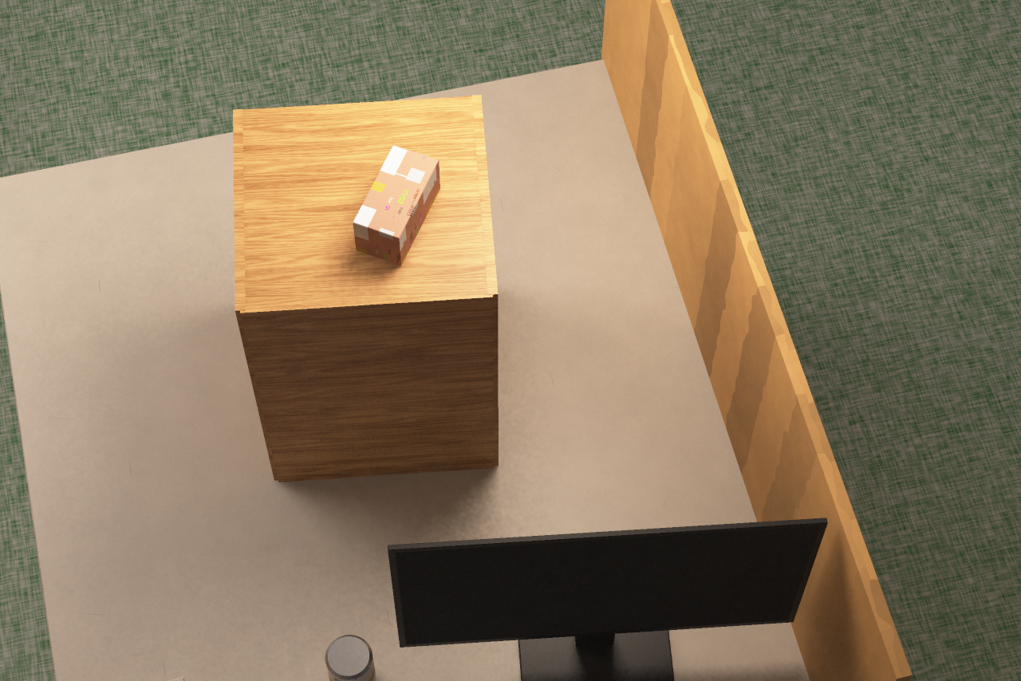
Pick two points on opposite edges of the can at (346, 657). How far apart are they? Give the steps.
Actual size ≈ 6.5 cm
Edges: (325, 657), (372, 657)
Apparent size = 372 − 325 = 47 px
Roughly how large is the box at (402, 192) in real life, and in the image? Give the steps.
Actual size ≈ 14.7 cm
Edges: (371, 255), (421, 155)
Apparent size = √((421 − 371)² + (255 − 155)²) = 112 px
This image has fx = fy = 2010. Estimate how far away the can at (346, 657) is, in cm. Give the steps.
Depth = focal length × actual size ÷ apparent size = 2010 × 6.5 ÷ 47 = 278.0 cm
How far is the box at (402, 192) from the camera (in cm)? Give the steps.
Depth = focal length × actual size ÷ apparent size = 2010 × 14.7 ÷ 112 = 263.8 cm
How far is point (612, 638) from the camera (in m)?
2.89
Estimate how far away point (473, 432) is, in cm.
295.6
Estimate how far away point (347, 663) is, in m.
2.79
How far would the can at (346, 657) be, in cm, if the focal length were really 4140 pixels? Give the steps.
Depth = focal length × actual size ÷ apparent size = 4140 × 6.5 ÷ 47 = 572.6 cm
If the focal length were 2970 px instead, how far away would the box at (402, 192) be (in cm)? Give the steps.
Depth = focal length × actual size ÷ apparent size = 2970 × 14.7 ÷ 112 = 389.8 cm
